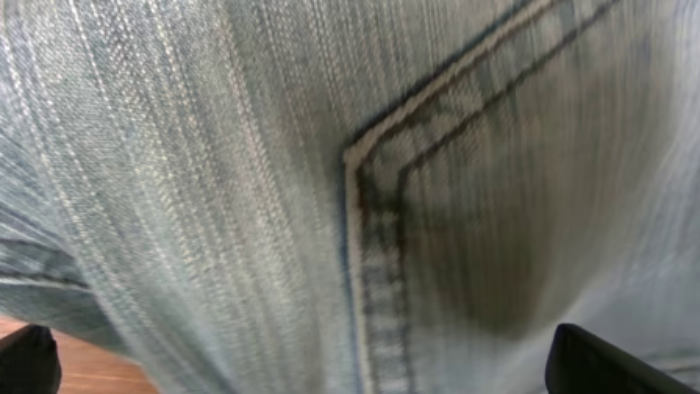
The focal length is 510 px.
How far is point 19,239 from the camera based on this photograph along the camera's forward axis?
0.369 feet

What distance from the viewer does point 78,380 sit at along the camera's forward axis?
0.469ft

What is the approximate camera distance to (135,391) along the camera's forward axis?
148 millimetres

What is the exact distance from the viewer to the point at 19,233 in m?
0.112

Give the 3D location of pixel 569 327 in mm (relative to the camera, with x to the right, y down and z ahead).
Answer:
(39, 23, 95)

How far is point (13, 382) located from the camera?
7.8 cm

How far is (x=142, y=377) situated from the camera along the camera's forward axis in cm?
14.7

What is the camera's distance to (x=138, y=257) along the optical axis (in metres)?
0.115

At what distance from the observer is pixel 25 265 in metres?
0.115

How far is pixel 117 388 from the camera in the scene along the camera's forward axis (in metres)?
0.146

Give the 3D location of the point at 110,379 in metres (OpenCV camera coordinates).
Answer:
(-0.070, 0.053, 0.145)
